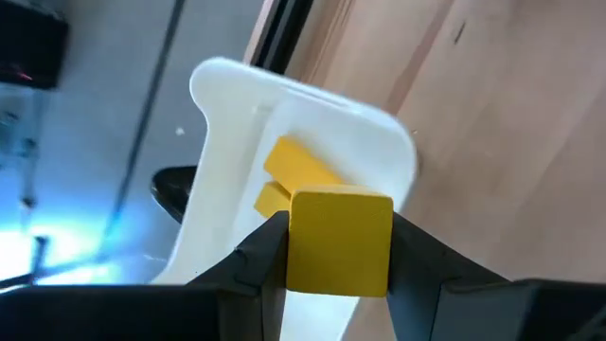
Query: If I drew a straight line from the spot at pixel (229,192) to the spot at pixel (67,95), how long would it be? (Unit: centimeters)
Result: 247.6 cm
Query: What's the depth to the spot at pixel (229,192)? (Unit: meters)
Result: 0.248 m
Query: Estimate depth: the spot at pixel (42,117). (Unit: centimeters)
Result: 226.5 cm
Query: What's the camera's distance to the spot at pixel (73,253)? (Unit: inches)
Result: 83.7 in
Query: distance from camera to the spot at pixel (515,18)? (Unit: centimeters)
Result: 17.0 cm
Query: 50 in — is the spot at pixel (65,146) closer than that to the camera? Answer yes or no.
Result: no
